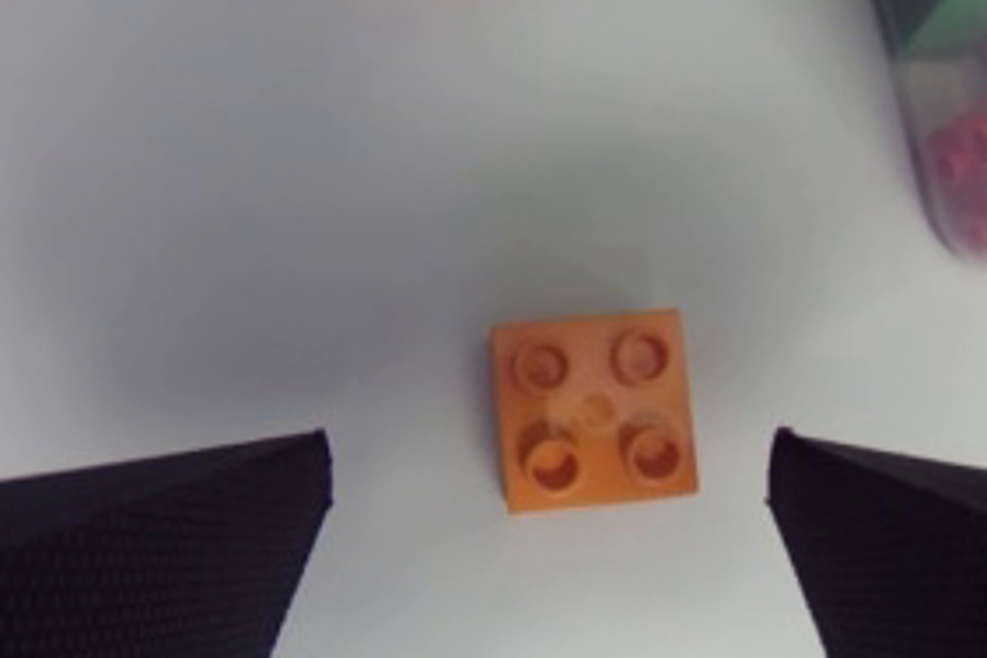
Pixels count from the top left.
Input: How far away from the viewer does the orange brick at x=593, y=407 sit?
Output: 12.6cm
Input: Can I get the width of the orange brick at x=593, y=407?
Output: 3.2cm
